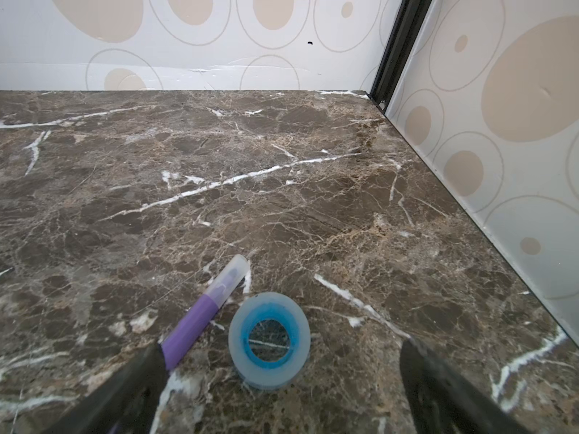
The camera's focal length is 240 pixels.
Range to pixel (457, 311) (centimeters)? 19.1cm.
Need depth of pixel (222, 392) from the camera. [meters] 0.141m.
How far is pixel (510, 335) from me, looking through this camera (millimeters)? 184mm.
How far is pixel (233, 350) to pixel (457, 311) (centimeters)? 16.9cm.
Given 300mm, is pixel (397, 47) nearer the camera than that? No.
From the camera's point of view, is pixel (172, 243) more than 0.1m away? Yes.
